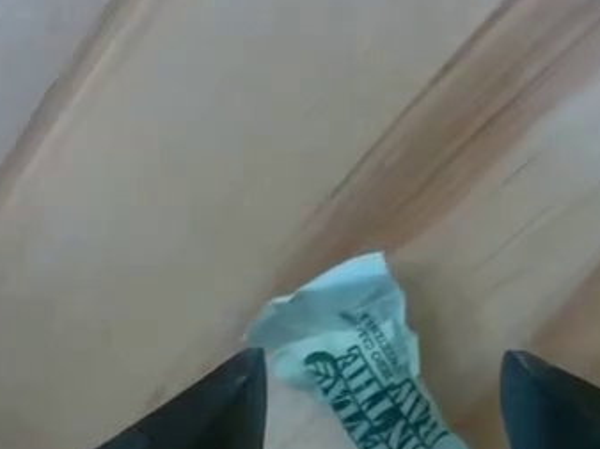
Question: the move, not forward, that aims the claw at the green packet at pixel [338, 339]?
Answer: Left: 0.009 meters; up: 0.004 meters

